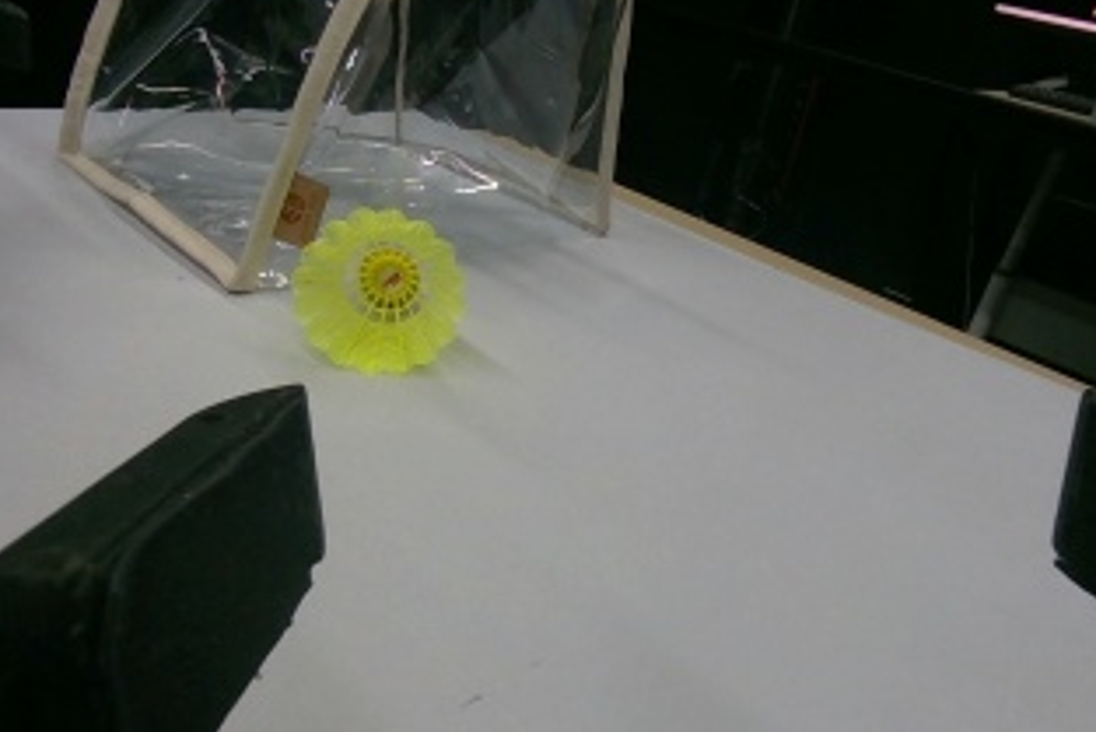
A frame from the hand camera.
Edge to edge, the yellow plastic shuttlecock at <379, 274> spans 6 cm.
